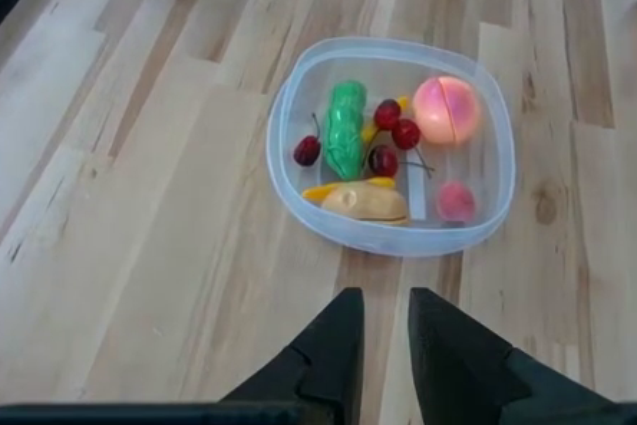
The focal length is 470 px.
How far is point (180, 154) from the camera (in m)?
0.347
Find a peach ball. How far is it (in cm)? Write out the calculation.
Position in the image: (445, 99)
Opposite edges: (413, 111), (481, 111)
Apparent size = 481 - 413 = 68 px
Actual size ~ 4.9 cm
Distance = focal length * actual size / apparent size = 470 * 4.9 / 68 = 33.9 cm
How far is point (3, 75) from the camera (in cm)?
35.7
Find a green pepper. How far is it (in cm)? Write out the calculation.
Position in the image: (343, 124)
Opposite edges: (324, 129), (361, 131)
Apparent size = sqrt((361 - 324)**2 + (131 - 129)**2) = 37 px
Actual size ~ 2.8 cm
Distance = focal length * actual size / apparent size = 470 * 2.8 / 37 = 35.6 cm
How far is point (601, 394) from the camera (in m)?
0.307
